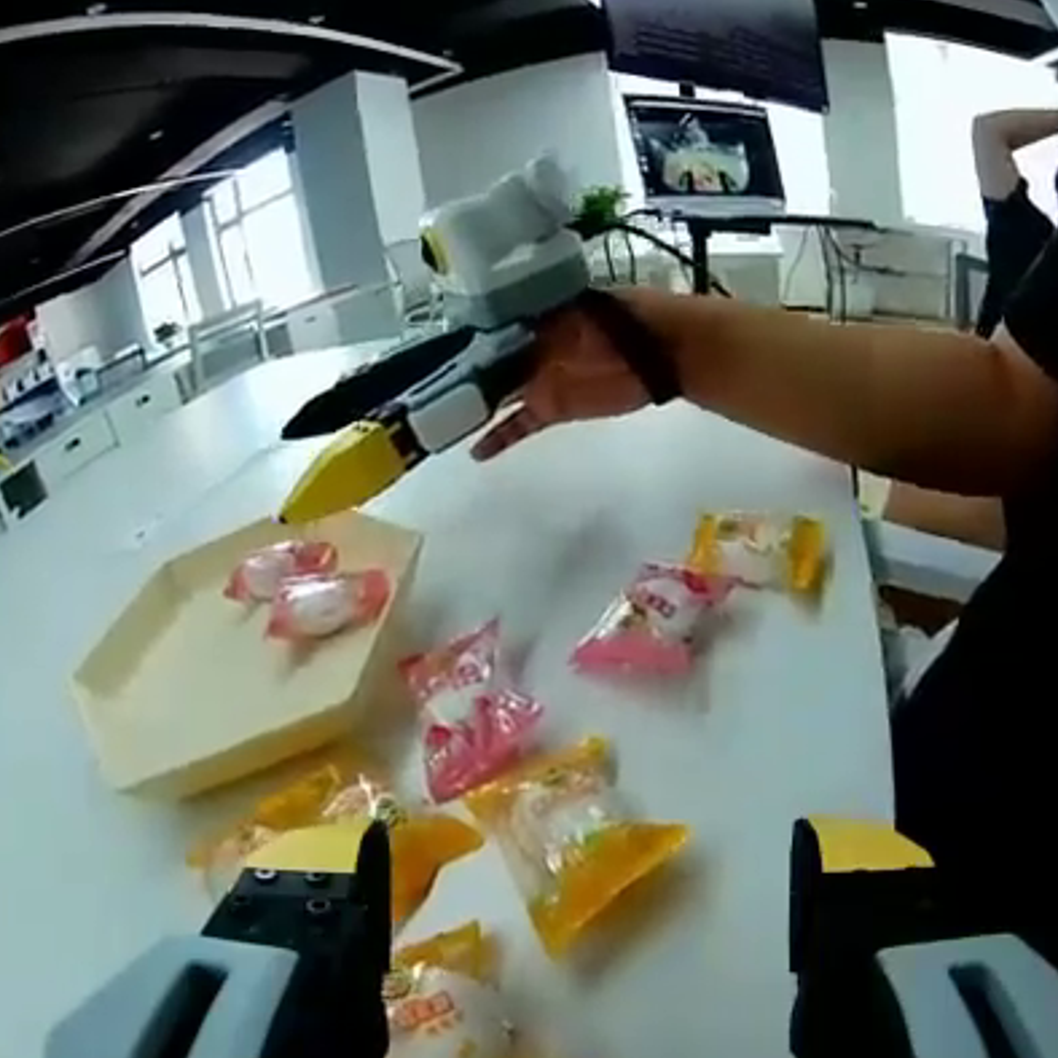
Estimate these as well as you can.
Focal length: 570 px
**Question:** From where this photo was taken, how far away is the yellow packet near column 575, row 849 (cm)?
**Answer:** 14.1 centimeters

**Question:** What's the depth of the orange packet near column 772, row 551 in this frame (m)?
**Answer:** 0.249 meters

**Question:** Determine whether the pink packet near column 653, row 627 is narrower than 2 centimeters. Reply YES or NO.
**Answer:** NO

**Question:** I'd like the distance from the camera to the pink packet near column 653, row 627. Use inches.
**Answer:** 8.5 inches

